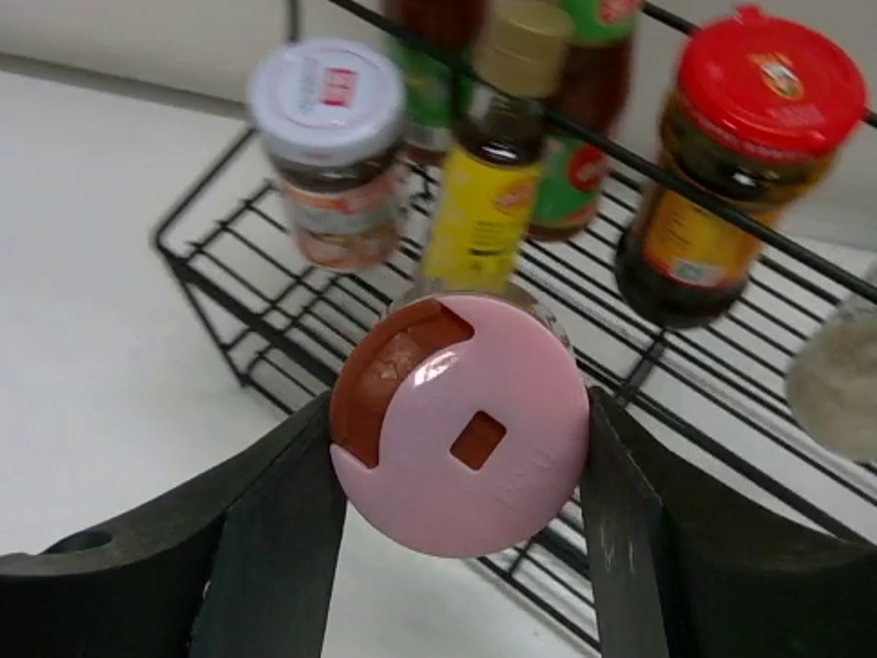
0.034 m wide hole, the white-lidded jar at pixel <328, 98> pass or not
Answer:
nope
Report the longest visible dimension of the white-lidded jar at pixel <328, 98>. Use a full sentence.
Answer:
In real life, the white-lidded jar at pixel <328, 98> is about 0.104 m long.
